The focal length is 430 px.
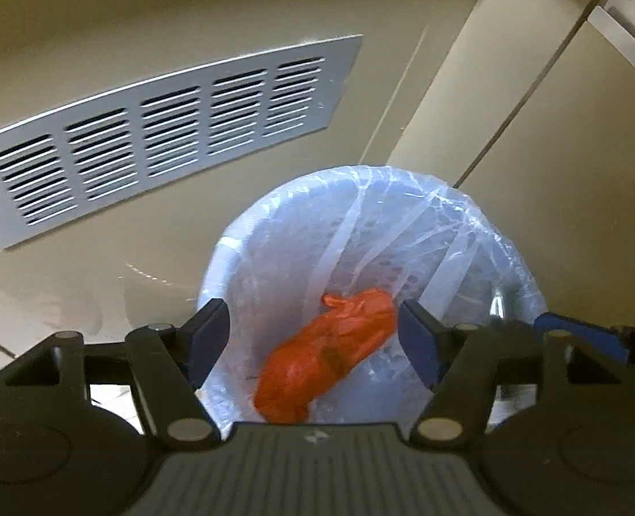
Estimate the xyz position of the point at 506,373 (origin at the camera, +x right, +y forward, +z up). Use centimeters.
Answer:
(4.2, 8.7, -2.7)

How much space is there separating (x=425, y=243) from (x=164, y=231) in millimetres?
204

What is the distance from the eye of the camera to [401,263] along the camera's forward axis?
1.208 feet

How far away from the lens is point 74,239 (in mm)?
229

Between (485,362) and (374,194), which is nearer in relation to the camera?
(485,362)

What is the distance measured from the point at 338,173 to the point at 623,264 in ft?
0.714

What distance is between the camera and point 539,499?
46 millimetres

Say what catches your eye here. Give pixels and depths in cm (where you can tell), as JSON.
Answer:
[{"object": "crumpled orange plastic bag", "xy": [326, 356]}, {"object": "round bin", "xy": [269, 218], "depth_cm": 27.5}, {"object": "grey vent grille", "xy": [154, 139], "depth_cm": 20.0}]

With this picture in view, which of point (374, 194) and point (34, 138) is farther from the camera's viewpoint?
point (374, 194)

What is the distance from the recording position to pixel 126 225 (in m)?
0.251

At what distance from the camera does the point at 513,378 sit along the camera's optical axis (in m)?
0.087

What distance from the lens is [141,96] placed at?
17.1 cm

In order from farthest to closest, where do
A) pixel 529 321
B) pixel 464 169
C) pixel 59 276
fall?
1. pixel 464 169
2. pixel 529 321
3. pixel 59 276

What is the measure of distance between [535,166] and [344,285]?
0.676ft

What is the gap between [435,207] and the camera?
32.0 cm

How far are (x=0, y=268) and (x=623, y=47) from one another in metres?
0.391

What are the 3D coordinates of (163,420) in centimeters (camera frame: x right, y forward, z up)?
(-2.6, 6.6, -2.8)

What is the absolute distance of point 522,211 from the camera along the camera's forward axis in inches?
11.99
